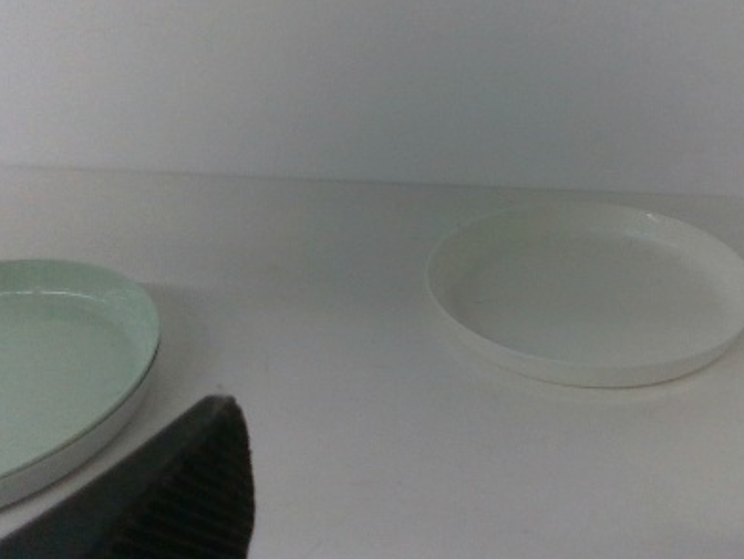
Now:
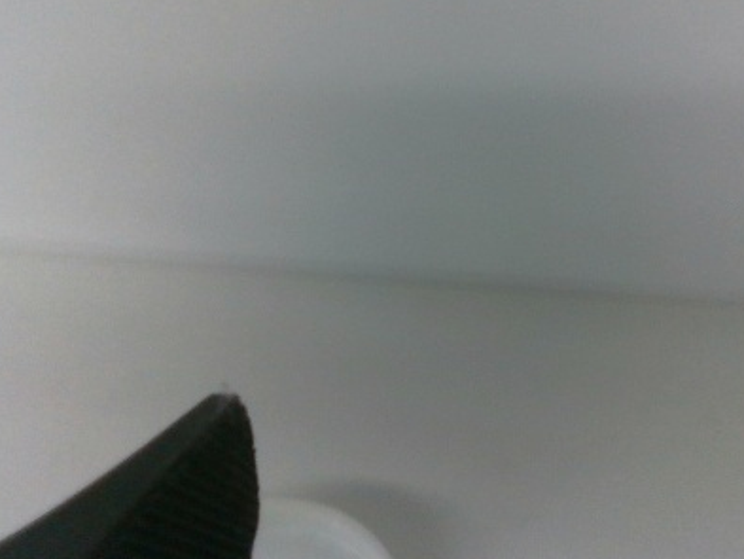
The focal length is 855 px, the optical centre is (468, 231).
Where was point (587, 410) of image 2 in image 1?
[348, 232]
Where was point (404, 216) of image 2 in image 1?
[183, 74]
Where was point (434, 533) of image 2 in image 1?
[170, 300]
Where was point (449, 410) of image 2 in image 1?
[206, 230]
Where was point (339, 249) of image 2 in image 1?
[112, 121]
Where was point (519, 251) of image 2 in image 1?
[296, 118]
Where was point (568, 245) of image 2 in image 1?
[344, 109]
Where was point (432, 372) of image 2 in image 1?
[193, 208]
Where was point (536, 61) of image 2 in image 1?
out of view
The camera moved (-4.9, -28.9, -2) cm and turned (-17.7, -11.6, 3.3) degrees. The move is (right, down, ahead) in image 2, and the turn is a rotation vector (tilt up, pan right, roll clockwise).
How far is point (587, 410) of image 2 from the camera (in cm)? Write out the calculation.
Same point in image 1: (348, 232)
Lens distortion: small
Without the rotation = (348, 232) rotated by (17.7, 11.6, -3.3) degrees = (514, -38)
Disparity in y = -38 - 410 = -448 px
Pixels from centre = -38 - 231 = -269 px
Depth = (focal length · move down - pixels from centre · move ahead) / disparity = (855 · (-28.9) - (-269) · (-2)) / (-448) = (-24709.5 - 538) / (-448) = -25247.5 / (-448) = 56.4 cm
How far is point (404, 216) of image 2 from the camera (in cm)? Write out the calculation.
Same point in image 1: (183, 74)
Lens distortion: small
Without the rotation = (183, 74) rotated by (17.7, 11.6, -3.3) degrees = (330, -197)
Disparity in y = -197 - 216 = -413 px
Pixels from centre = -197 - 231 = -428 px
Depth = (focal length · move down - pixels from centre · move ahead) / disparity = (855 · (-28.9) - (-428) · (-2)) / (-413) = (-24709.5 - 856) / (-413) = -25565.5 / (-413) = 61.9 cm
